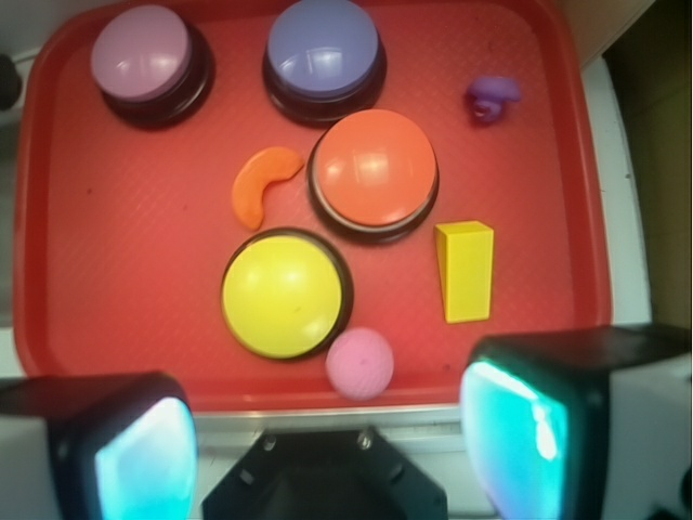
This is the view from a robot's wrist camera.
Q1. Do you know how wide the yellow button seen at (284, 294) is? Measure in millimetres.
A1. 79 millimetres

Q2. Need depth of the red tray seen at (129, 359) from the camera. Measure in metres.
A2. 0.250 metres

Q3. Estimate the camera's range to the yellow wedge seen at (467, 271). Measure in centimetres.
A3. 23.0 centimetres

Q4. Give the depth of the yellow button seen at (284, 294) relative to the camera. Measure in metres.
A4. 0.207 metres

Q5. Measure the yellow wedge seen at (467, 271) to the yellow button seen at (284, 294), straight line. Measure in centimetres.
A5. 11.9 centimetres

